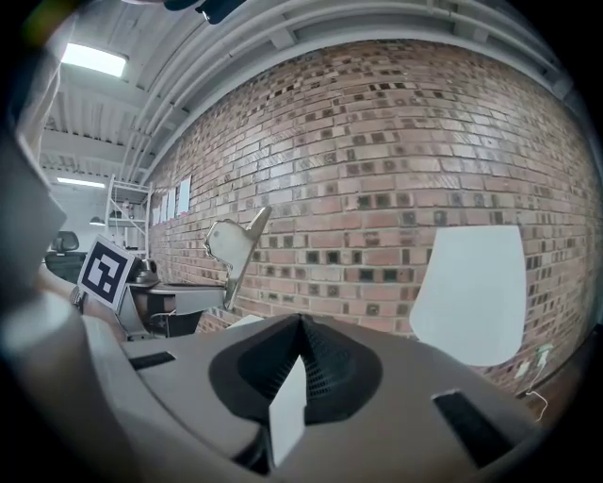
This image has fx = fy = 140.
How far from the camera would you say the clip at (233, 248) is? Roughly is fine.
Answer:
18 cm
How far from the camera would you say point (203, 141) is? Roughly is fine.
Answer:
81 cm
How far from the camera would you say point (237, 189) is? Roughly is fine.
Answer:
64 cm
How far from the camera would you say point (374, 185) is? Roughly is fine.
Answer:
41 cm
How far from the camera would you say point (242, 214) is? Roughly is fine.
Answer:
63 cm
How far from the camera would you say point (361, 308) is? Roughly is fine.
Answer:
43 cm
